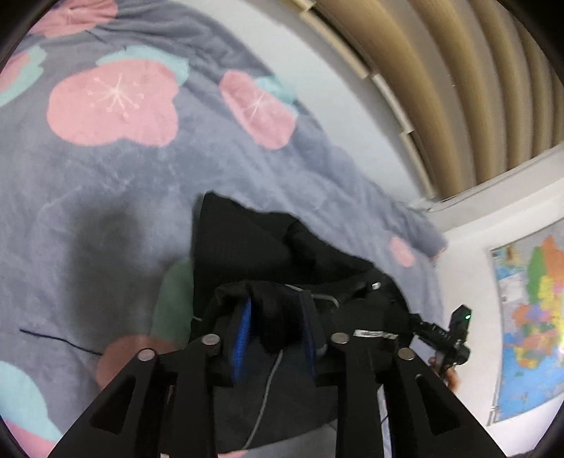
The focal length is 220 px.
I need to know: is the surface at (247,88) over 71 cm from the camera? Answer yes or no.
no
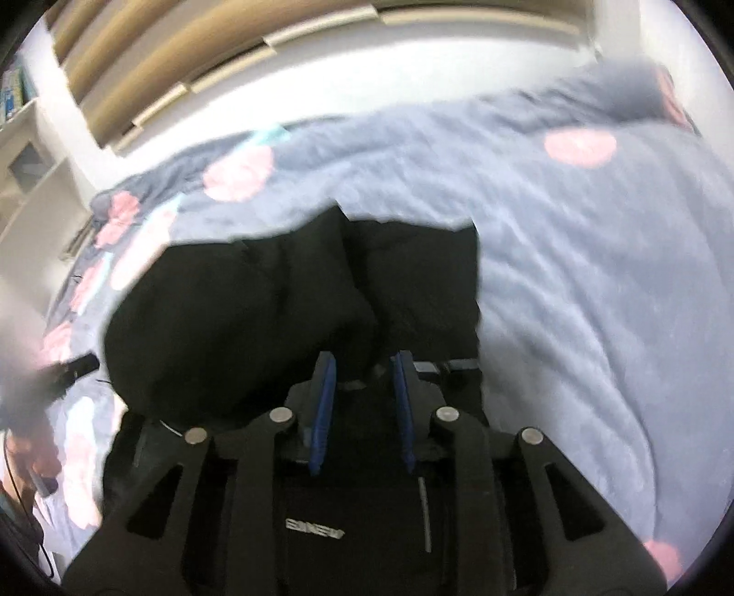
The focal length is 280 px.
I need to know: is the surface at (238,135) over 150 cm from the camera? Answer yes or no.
no
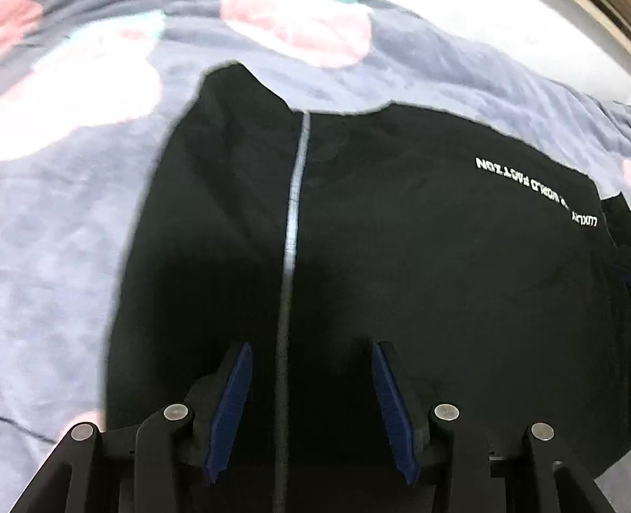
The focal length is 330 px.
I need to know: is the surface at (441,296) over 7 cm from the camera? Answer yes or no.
yes
